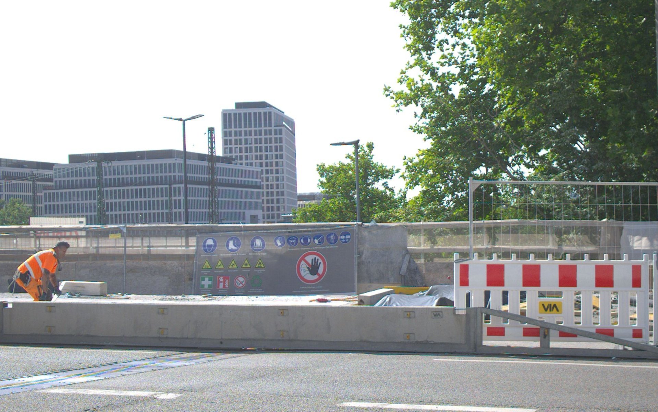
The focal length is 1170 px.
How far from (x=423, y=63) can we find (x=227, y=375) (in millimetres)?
18313

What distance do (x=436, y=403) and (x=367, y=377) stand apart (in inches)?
65.0

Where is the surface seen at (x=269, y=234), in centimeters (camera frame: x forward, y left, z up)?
(2383, 117, -66)

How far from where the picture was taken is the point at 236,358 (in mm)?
12934

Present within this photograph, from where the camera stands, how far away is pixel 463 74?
27.3 metres

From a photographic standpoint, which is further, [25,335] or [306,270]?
[306,270]

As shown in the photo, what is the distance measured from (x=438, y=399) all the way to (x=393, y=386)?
3.08 feet

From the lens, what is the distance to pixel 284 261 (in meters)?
23.7

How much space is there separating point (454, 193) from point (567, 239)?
5441 mm

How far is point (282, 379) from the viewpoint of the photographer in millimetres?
10870

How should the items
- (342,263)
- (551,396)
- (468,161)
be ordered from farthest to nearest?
(468,161) > (342,263) > (551,396)

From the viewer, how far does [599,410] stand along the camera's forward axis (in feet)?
29.5

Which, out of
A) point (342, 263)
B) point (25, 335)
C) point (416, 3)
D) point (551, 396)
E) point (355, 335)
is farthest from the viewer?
point (416, 3)

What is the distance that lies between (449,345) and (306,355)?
161cm

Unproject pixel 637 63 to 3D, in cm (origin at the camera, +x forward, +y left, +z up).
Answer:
(2484, -658, 290)

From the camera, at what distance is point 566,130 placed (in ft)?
79.4

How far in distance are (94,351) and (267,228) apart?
10.4m

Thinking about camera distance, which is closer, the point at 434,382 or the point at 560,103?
the point at 434,382

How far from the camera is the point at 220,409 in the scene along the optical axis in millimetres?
9074

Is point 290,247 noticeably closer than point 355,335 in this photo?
No

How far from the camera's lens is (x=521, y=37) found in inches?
947

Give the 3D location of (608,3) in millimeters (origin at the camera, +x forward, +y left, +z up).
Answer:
(22104, -5296, 3704)

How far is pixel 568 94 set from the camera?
2269 cm
